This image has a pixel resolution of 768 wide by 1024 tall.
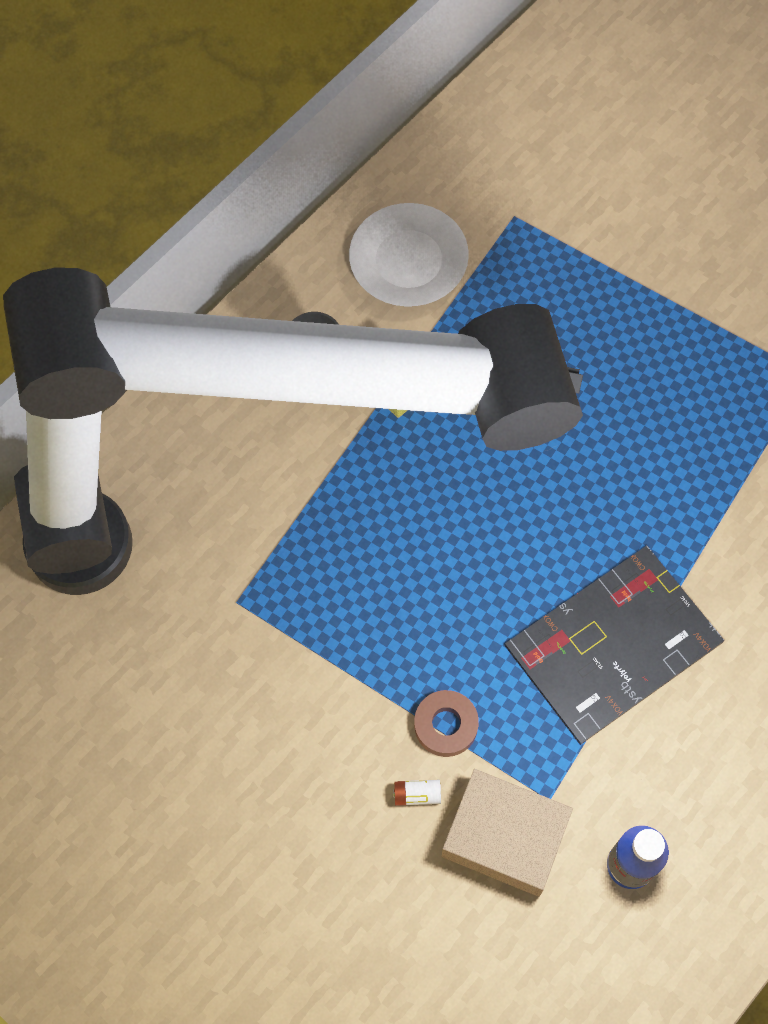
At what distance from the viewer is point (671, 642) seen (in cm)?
169.4

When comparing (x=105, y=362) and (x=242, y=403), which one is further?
(x=242, y=403)

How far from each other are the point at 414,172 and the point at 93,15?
1414 mm

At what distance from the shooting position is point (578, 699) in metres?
1.672

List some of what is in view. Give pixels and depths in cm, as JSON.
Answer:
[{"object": "bottle", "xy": [637, 857], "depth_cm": 150.4}, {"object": "plate", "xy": [408, 254], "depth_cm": 189.5}]

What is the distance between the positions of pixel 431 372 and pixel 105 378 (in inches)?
11.21

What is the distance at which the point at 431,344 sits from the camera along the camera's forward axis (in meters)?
1.333

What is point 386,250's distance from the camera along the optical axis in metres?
1.898

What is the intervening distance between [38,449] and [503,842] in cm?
62.5

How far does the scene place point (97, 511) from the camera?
1646mm

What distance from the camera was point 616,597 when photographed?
1715mm

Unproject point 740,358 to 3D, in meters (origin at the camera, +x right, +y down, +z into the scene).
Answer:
(0.436, -0.188, 1.836)

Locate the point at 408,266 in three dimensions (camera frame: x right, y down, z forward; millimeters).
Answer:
(31, -309, 1889)

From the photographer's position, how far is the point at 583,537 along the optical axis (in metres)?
1.753

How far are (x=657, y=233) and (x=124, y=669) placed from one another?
2.813 ft

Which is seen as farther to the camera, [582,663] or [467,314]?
[467,314]

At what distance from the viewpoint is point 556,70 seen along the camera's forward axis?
200.1 centimetres

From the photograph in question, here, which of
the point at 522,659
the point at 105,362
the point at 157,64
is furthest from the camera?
the point at 157,64
